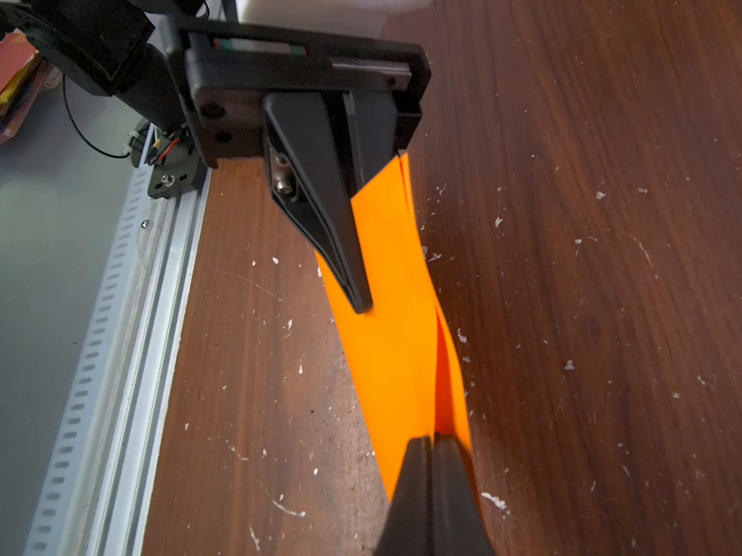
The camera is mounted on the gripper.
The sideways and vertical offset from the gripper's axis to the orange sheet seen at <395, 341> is 0.8 cm to the left and 1.8 cm up.
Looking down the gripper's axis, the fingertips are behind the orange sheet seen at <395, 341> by 2.9 cm.
